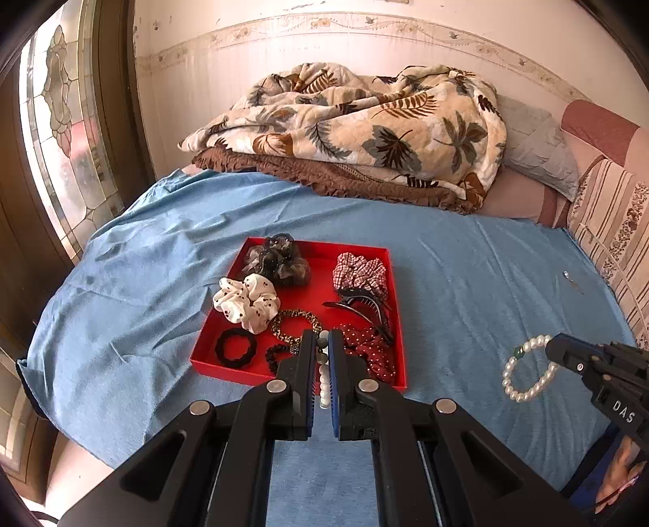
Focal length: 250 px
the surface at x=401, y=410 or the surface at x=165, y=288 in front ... the surface at x=401, y=410
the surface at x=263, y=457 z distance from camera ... 4.9 cm
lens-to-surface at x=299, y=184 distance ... 59.6 cm
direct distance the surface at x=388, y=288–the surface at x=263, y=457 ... 31.9 cm
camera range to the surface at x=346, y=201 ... 58.6 cm
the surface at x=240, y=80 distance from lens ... 70.9 cm
